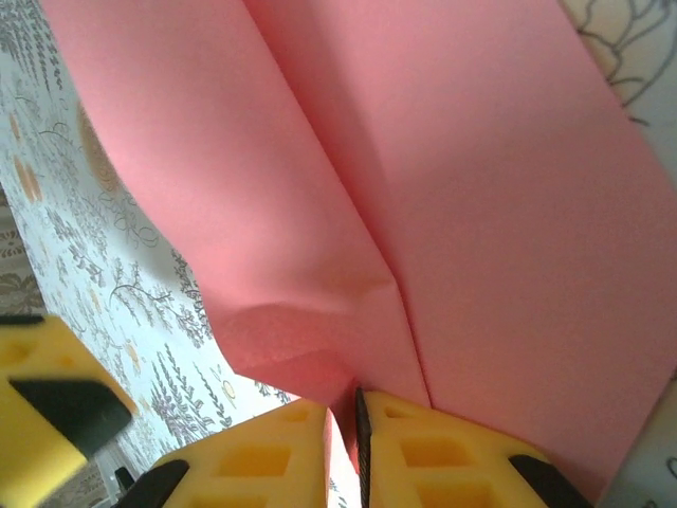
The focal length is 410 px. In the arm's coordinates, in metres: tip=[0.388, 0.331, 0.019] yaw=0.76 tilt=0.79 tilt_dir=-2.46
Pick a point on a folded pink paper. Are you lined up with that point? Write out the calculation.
Folded pink paper: at (444, 191)
Spot straight below the gripper: (346, 411)
Error right in the picture ~ 0.018 m
Error up in the picture ~ 0.052 m
Picture right, in the arm's axes = (cos(yaw), sin(yaw)) = (cos(0.76), sin(0.76)) = (0.725, 0.689)
Picture up, in the arm's axes = (-sin(yaw), cos(yaw)) = (-0.689, 0.725)
Move = error right * picture right + error up * picture up = 0.018 * (0.725, 0.689) + 0.052 * (-0.689, 0.725) = (-0.023, 0.050) m
New position = tip + move = (0.388, 0.331) + (-0.023, 0.050) = (0.365, 0.381) m
Distance to move = sqrt((-0.023)**2 + 0.050**2) = 0.055 m
Lined up (within 0.02 m)? 0.055 >= 0.02, so no
